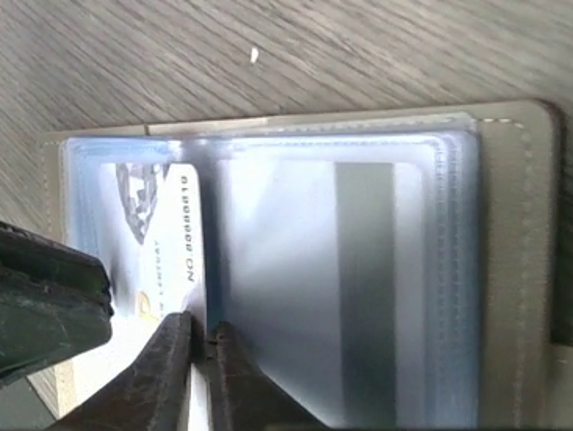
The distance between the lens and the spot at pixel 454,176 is 10.8 cm.
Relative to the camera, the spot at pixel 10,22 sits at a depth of 20.4 cm.
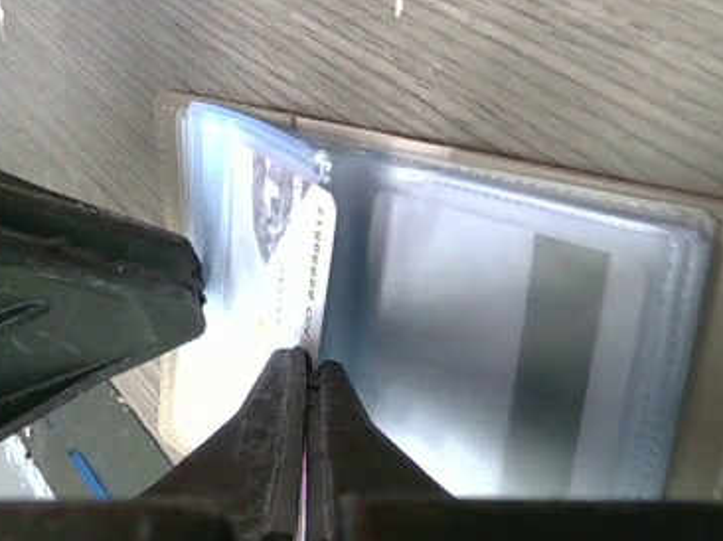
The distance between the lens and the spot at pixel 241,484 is 8.3 cm.
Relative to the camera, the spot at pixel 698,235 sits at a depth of 11.0 cm.
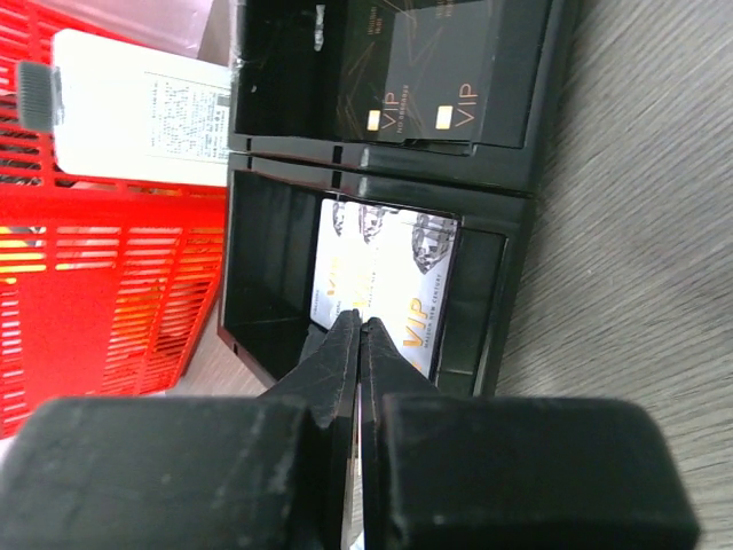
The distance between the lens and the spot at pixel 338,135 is 27.8 cm.
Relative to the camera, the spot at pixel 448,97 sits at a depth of 21.2 cm.
